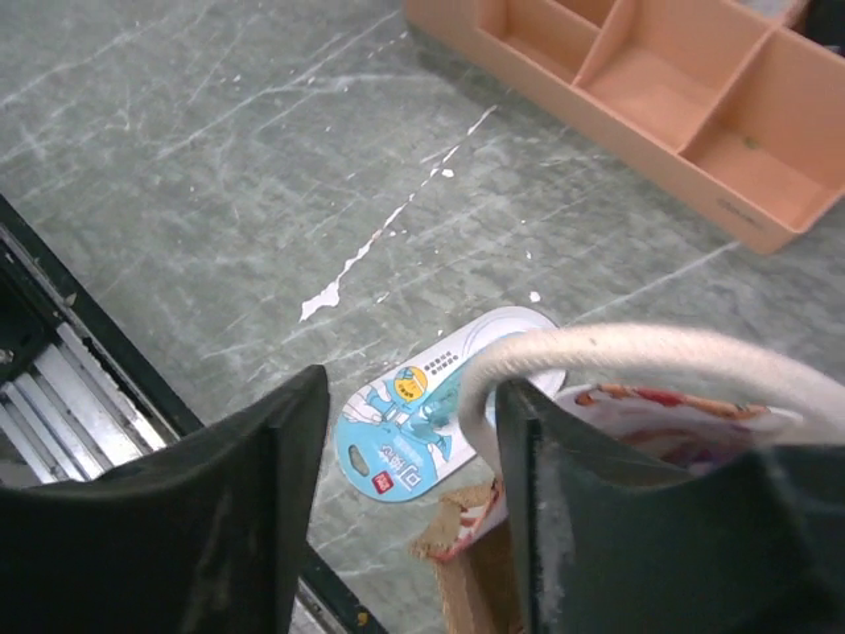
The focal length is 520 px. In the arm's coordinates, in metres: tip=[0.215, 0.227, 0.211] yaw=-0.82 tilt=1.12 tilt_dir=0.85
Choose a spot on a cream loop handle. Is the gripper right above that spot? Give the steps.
Cream loop handle: pixel (784, 382)
Going straight down, the gripper lands at: (485, 407)
Offset right in the image ~ 0.081 m
Offset up in the image ~ -0.007 m, ignoring height (the point only appears above the landing spot because of the viewpoint)
Image right, in the arm's axes = (cos(yaw), sin(yaw)) = (cos(-0.82), sin(-0.82)) = (0.682, -0.731)
Image up, in the arm's axes = (-sin(yaw), cos(yaw)) = (0.731, 0.682)
Move = offset right * image right + offset up * image up = 0.081 * (0.682, -0.731) + (-0.007) * (0.731, 0.682) = (0.050, -0.064) m
Goal = tip + move = (0.215, 0.227) + (0.050, -0.064) = (0.265, 0.163) m
Distance to move = sqrt(0.050**2 + (-0.064)**2) = 0.081 m
Lined up (within 0.02 m)? 0.081 >= 0.02, so no
